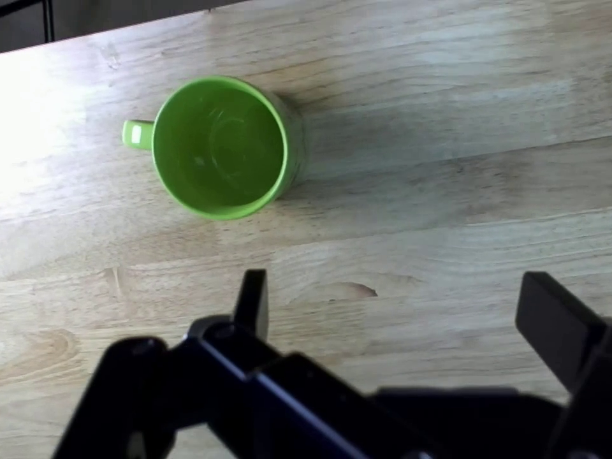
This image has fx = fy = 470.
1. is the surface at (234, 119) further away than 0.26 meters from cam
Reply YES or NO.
YES.
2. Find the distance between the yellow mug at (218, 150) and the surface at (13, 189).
About 19.1 centimeters.
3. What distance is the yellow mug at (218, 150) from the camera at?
About 37.1 centimeters.
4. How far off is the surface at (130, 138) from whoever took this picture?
About 31.4 centimeters.
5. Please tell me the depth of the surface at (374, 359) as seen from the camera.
About 39.6 centimeters.
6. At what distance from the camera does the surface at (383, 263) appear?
About 37.8 centimeters.
